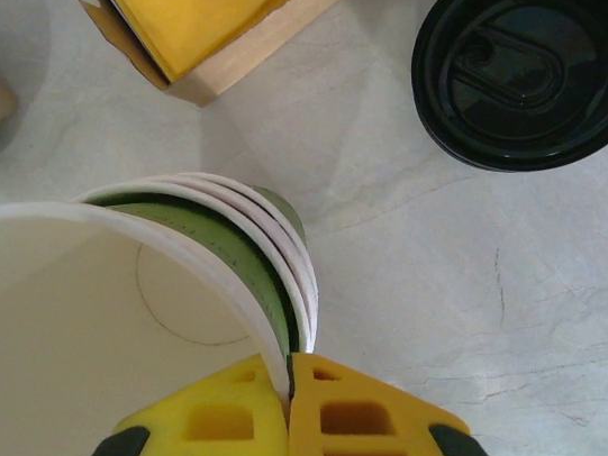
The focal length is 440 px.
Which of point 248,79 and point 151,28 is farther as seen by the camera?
point 248,79

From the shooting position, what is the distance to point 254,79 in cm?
24.4

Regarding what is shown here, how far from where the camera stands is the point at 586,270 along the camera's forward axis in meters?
0.250

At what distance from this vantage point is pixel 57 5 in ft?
0.803

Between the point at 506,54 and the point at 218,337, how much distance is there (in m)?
0.172

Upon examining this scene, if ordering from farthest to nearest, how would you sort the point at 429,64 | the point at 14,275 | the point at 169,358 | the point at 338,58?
the point at 338,58 → the point at 429,64 → the point at 169,358 → the point at 14,275

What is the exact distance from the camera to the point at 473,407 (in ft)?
0.881

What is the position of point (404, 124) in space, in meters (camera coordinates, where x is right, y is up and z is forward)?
(0.054, 0.057, 0.243)

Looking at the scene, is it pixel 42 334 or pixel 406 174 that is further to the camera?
pixel 406 174

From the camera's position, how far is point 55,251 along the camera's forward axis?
0.112 m

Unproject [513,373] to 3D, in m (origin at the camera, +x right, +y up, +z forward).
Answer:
(0.120, -0.084, 0.263)

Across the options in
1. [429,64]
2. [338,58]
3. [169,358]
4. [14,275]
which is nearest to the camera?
[14,275]

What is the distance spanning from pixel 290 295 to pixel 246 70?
0.527 ft

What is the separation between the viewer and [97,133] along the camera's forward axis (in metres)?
0.256

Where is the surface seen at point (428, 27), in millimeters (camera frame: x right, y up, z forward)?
(54, 87, 191)

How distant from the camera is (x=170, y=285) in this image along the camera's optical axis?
15.2cm

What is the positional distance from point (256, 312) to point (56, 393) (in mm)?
84

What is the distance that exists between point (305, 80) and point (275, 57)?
0.067 feet

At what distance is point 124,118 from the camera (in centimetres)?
25.4

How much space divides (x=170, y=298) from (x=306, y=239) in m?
0.116

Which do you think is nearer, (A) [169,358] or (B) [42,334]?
(B) [42,334]

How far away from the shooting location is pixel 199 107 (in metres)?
0.249

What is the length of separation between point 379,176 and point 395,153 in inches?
0.61
